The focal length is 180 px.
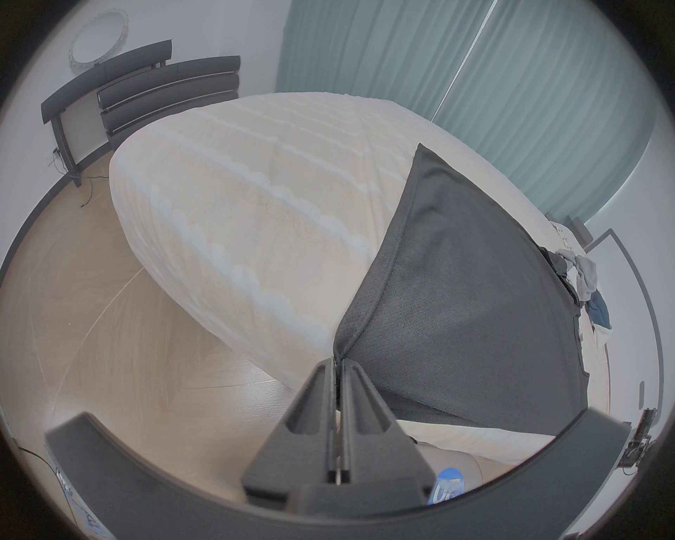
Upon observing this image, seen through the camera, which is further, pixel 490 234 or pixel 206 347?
pixel 206 347

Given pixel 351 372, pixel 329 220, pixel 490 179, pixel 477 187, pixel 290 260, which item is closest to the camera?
pixel 351 372

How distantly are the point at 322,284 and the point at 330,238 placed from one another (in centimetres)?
3.8

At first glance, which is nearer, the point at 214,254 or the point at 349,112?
the point at 214,254

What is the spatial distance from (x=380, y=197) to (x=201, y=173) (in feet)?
0.61

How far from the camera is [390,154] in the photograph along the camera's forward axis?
26.9 centimetres

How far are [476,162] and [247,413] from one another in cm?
116.4

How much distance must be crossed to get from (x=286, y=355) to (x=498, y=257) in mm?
275

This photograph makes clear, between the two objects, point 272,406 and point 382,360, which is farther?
point 272,406

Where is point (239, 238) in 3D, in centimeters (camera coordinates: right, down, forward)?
(-7.0, -2.3, 12.2)

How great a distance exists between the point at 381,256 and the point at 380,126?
421mm

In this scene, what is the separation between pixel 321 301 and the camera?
0.12 meters

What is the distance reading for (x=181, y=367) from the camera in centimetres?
35.7

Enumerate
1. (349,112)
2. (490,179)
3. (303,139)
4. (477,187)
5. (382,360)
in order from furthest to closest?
(490,179), (349,112), (477,187), (303,139), (382,360)

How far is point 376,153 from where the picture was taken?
25.4cm

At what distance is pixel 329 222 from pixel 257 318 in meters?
0.09

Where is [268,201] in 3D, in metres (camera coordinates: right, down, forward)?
(-0.057, -0.057, 0.142)

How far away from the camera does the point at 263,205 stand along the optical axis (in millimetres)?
138

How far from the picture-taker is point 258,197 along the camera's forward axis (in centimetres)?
14.1

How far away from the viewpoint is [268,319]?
11.6 centimetres

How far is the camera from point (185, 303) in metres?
0.18

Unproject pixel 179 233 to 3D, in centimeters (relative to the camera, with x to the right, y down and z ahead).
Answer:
(-12.8, -2.9, 11.8)

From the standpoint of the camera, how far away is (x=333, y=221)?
5.87 inches
